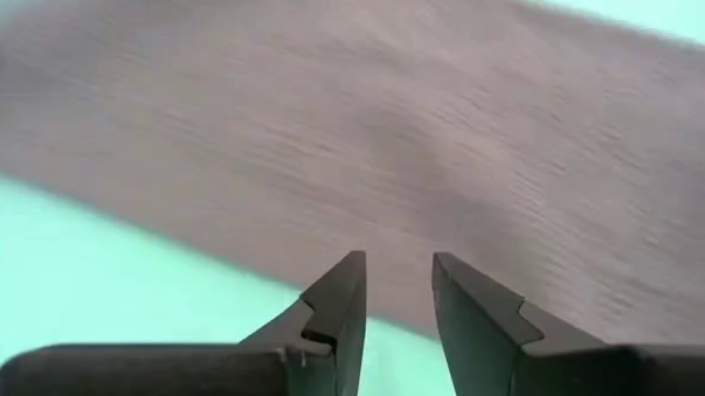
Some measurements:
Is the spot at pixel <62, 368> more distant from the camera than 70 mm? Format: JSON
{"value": false}
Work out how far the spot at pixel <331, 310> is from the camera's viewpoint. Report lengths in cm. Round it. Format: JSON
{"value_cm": 7}
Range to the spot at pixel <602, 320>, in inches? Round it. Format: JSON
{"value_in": 8}
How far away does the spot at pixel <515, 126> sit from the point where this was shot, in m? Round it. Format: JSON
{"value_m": 0.25}
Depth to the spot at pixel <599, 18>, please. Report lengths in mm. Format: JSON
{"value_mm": 273}
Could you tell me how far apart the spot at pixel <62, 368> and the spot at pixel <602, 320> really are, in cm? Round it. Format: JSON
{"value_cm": 23}
